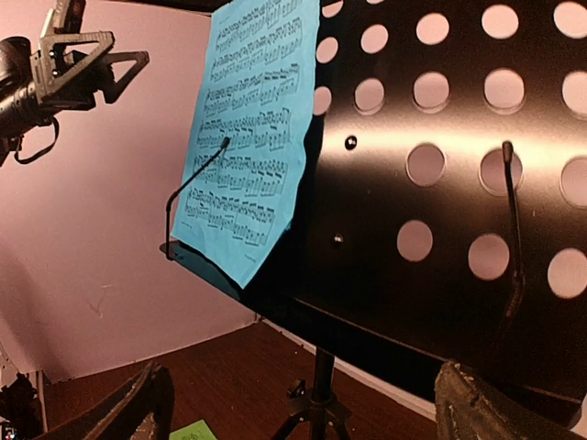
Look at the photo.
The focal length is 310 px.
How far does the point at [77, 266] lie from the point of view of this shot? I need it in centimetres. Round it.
Its depth is about 62 centimetres.

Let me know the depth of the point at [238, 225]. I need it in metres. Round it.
0.26 metres or so.

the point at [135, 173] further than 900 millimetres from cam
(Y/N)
N

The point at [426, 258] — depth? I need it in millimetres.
Roughly 161 millimetres.

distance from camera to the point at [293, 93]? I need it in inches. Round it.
I'd estimate 9 inches.

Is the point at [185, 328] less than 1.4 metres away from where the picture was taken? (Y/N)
Y

